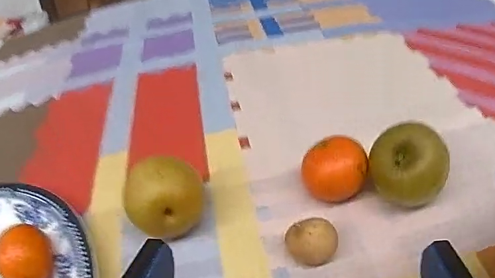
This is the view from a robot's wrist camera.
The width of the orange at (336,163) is 4 cm.
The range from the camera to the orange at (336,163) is 23 cm.
